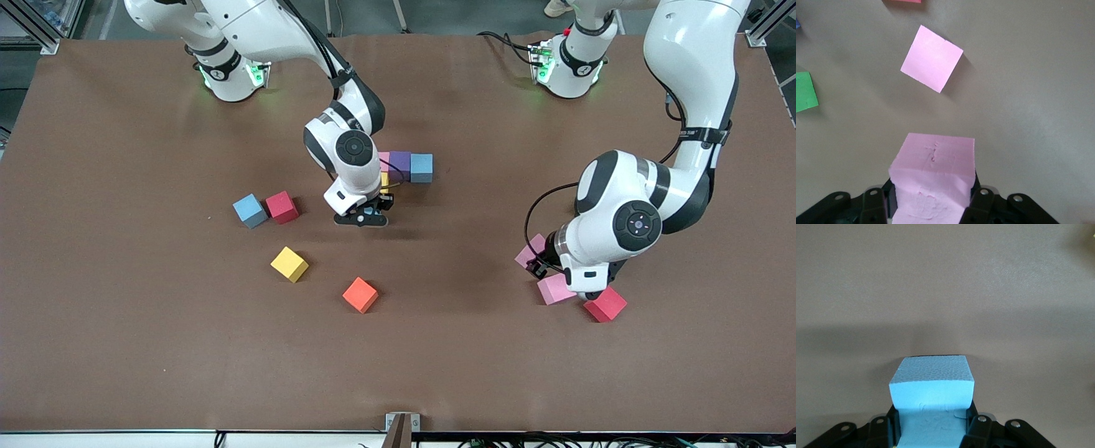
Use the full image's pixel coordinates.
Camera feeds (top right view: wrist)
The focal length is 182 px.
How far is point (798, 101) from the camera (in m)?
0.285
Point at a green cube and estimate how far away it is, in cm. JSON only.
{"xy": [805, 92], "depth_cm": 29.7}
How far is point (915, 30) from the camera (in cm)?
27.5
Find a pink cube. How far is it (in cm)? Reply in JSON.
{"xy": [934, 161], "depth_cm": 13.9}
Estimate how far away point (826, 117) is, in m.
0.330
